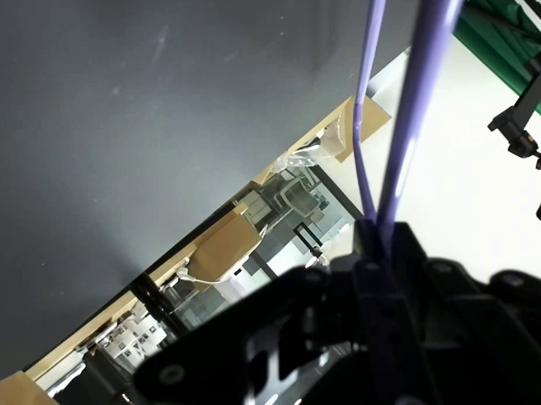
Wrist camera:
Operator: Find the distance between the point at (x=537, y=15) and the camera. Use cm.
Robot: 140.3 cm
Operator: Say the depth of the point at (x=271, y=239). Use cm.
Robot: 365.0 cm
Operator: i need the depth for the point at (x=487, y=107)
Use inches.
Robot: 83.1 in
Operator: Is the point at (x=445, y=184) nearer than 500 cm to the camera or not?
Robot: yes
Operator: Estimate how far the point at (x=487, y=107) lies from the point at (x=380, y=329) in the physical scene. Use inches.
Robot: 92.5 in
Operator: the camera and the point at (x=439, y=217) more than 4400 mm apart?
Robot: no
